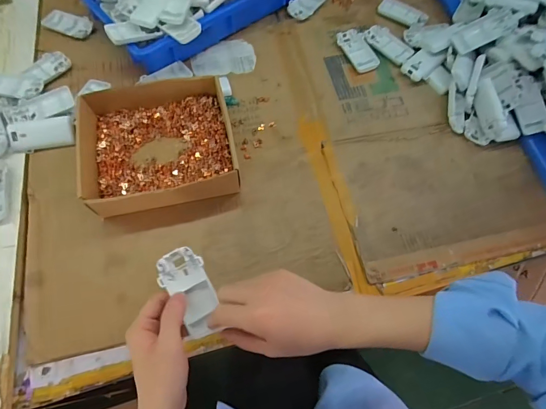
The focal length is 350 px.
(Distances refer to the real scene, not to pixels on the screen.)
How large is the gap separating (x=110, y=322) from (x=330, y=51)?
559 millimetres

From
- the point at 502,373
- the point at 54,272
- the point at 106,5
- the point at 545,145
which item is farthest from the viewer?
the point at 106,5

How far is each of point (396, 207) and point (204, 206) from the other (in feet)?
0.944

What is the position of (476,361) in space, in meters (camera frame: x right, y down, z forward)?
(0.191, 0.148, 0.327)

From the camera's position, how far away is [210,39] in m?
0.617

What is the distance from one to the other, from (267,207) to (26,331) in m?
0.355

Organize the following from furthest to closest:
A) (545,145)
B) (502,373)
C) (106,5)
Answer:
(106,5), (545,145), (502,373)

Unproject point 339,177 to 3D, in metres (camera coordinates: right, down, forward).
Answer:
(0.102, -0.042, 0.533)

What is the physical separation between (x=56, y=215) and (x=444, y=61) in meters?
0.668

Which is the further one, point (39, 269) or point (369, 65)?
point (369, 65)

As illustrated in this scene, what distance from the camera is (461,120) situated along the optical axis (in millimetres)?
562

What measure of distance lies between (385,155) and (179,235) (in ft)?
1.113

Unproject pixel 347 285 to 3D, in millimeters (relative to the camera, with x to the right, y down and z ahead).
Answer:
(102, 111, 475)

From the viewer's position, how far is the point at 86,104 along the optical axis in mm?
505

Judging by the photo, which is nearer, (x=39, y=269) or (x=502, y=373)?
(x=502, y=373)

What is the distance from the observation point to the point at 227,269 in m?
0.486

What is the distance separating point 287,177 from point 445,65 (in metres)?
0.336

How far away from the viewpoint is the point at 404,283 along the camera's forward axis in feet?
1.568

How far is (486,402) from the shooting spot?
0.980 meters

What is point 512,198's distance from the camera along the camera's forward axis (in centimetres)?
53.1

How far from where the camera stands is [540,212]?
51.8 centimetres

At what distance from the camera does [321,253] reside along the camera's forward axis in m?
0.498

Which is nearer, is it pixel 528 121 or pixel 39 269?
pixel 39 269
